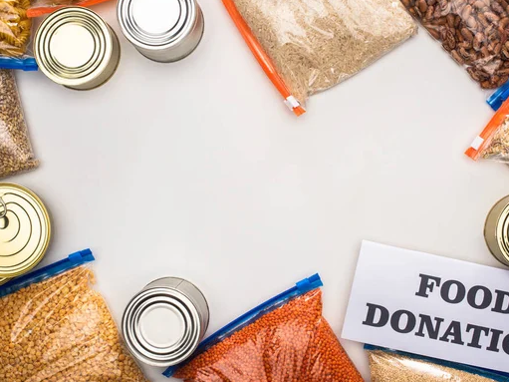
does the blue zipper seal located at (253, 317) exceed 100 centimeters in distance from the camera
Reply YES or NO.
NO.
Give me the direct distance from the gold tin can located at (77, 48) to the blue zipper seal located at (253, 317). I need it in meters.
0.308 meters.
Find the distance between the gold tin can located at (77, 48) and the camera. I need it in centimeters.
78.9 centimeters.
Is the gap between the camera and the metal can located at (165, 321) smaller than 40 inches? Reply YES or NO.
YES.
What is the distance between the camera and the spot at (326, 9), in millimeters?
784 millimeters.
